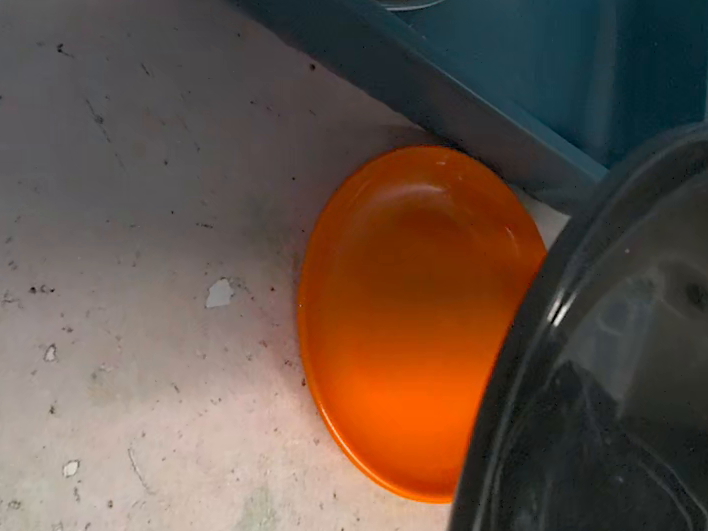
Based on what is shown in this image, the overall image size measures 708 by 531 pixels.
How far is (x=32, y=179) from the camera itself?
0.801ft

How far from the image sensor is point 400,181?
1.013 feet

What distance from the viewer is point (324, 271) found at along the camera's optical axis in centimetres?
28.4

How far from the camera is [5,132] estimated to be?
0.794 feet

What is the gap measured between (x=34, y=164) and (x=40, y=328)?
2.05 inches

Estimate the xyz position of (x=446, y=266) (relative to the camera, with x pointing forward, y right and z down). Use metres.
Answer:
(0.323, 0.047, 0.001)

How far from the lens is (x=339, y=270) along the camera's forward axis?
0.951 ft

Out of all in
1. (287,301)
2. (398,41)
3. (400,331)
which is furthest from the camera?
(400,331)

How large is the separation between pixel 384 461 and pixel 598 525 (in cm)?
17.6

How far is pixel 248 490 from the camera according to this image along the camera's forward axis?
0.270m

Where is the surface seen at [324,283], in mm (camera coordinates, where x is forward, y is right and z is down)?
(284, -10, 7)

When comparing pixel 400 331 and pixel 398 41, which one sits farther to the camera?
pixel 400 331

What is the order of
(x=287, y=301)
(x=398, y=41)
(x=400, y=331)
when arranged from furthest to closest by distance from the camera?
1. (x=400, y=331)
2. (x=287, y=301)
3. (x=398, y=41)

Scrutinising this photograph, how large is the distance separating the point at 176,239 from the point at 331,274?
62 mm

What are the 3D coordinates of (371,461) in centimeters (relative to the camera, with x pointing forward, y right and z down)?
(28.2, 1.0, 7.4)

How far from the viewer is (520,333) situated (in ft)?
0.276

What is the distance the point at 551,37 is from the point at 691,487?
31.2cm

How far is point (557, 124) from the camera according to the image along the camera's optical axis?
383mm

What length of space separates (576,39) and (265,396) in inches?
10.97

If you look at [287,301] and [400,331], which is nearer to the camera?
[287,301]

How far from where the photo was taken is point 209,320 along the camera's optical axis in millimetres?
269

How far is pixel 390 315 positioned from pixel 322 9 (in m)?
0.126
